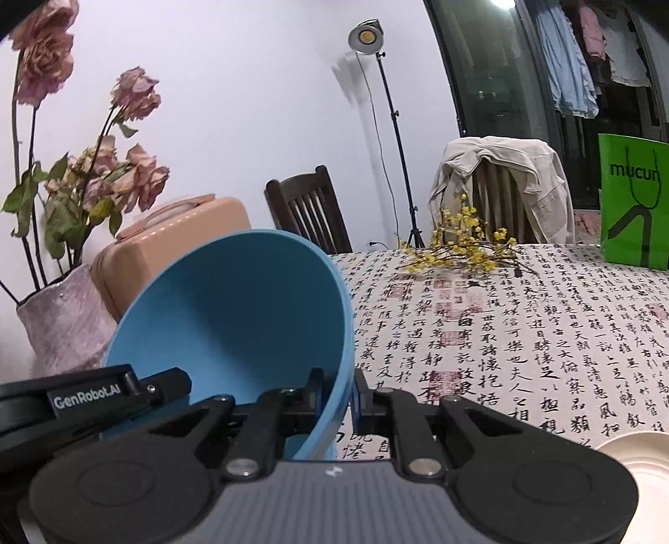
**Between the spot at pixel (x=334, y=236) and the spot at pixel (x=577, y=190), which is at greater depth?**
spot at pixel (x=577, y=190)

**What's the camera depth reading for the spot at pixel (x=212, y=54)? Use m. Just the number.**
0.674

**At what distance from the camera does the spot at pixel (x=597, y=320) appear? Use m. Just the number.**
0.351

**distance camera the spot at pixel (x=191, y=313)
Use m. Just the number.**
0.180

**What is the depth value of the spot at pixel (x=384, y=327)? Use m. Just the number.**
0.489

